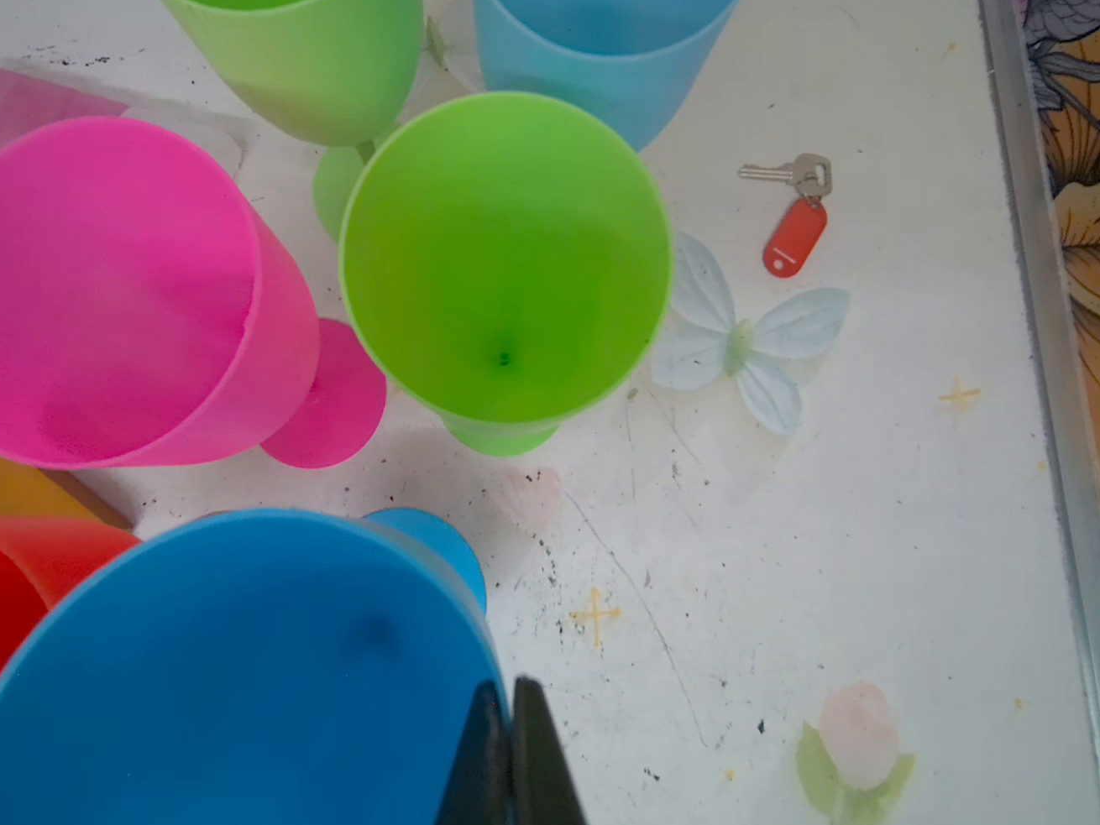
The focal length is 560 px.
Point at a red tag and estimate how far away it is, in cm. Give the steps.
Position in the image: (789, 247)
Opposite edges: (773, 274), (816, 202)
Apparent span = sqrt((816 - 773)^2 + (274 - 202)^2) = 84 px
Real span ≈ 4.7 cm
Distance = focal length * real span / apparent span = 560 * 4.7 / 84 = 31.3 cm
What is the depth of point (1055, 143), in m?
0.38
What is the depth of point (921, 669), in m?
0.29
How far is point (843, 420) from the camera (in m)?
0.30
